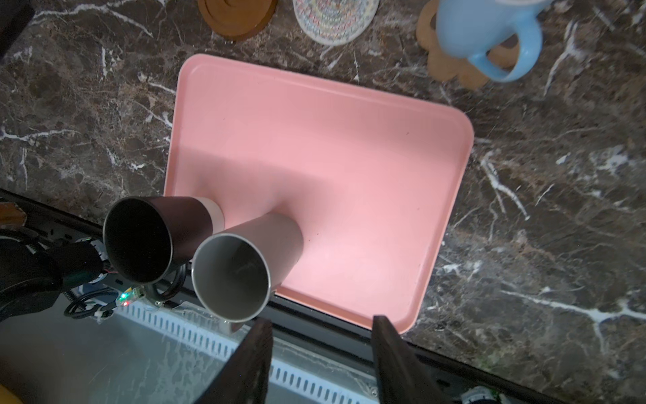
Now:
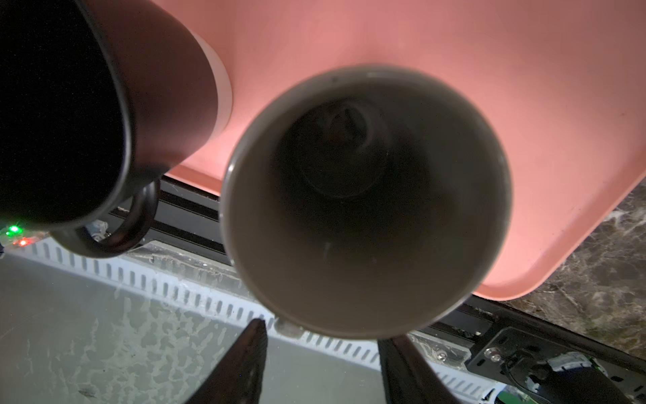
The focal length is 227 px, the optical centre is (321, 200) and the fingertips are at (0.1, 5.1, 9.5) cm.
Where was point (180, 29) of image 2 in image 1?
[194, 201]
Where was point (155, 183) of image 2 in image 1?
[186, 265]
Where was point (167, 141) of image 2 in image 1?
[190, 246]
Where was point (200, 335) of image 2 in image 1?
[207, 372]
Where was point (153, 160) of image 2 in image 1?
[184, 254]
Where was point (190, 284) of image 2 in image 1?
[203, 331]
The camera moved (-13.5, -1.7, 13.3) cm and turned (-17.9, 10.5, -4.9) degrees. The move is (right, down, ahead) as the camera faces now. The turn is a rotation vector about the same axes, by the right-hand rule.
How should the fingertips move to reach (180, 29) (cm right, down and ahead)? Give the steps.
In image 1: (194, 201)
Lens distortion: small, but non-square pixels can throw off triangulation
Depth by eye ≈ 10.6 cm
Right of the camera ≈ -6.7 cm
Down from the camera ≈ -7.5 cm
Offset = (right, down, depth) - fingertips = (-6.7, -7.5, 10.6) - (0.1, 5.1, 9.5) = (-6.8, -12.6, 1.1) cm
Would closing now pinch that exact spot? no
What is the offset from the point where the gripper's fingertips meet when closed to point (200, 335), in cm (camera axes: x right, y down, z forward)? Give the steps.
In image 1: (207, 372)
Lens distortion: small, but non-square pixels can throw off triangulation
Depth by eye ≈ 24.7 cm
Right of the camera ≈ -13.3 cm
Down from the camera ≈ 13.7 cm
Offset = (right, down, depth) - fingertips = (-13.3, 13.7, 24.7) - (0.1, 5.1, 9.5) = (-13.4, 8.6, 15.2) cm
Would closing now pinch that exact spot? no
